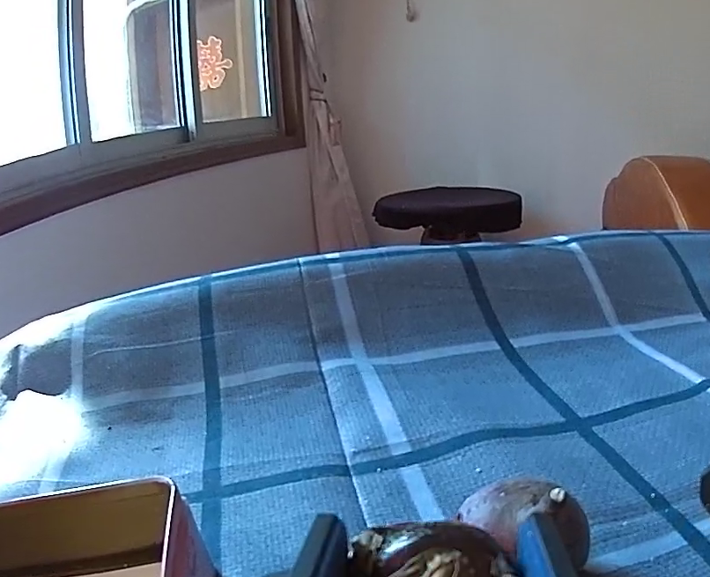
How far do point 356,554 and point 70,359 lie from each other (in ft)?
1.077

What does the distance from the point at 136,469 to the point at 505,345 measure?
260mm

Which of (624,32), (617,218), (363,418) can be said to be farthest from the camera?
(624,32)

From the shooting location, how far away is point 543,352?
1.197 ft

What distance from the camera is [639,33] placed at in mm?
1983

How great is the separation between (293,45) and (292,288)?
6.951ft

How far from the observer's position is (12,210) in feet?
3.407

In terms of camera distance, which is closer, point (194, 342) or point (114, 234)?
point (194, 342)

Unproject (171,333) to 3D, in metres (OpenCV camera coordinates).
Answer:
(-0.134, 0.028, 0.378)

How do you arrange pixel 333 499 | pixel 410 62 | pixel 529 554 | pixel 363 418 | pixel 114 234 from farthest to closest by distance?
pixel 410 62 > pixel 114 234 > pixel 363 418 > pixel 333 499 > pixel 529 554

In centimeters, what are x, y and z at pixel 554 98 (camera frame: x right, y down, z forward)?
(85.9, -89.7, 222.6)

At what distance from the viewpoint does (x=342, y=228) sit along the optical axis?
2.457 m

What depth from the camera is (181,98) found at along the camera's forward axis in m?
1.726

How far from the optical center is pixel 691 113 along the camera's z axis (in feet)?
6.563

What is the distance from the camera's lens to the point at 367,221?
102.60 inches

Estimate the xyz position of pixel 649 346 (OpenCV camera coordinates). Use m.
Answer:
(0.220, 0.037, 0.361)

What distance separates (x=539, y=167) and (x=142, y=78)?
5.628ft

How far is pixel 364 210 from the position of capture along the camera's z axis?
2.630 meters

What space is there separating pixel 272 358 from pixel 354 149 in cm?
233.9

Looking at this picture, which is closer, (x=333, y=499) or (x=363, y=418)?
(x=333, y=499)

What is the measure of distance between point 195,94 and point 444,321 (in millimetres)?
1654

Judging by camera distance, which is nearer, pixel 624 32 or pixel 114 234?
pixel 114 234

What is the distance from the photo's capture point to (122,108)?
1.495 metres
